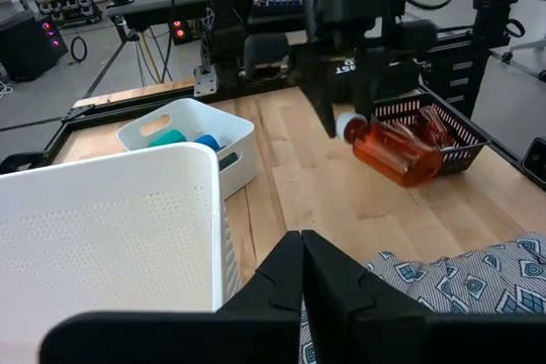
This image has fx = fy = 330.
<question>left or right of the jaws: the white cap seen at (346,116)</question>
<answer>Right.</answer>
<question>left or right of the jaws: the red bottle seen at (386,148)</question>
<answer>Right.</answer>
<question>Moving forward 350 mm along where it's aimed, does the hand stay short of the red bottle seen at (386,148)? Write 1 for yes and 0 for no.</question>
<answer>0</answer>
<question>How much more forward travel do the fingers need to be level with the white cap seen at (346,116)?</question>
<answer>22.4 cm.</answer>
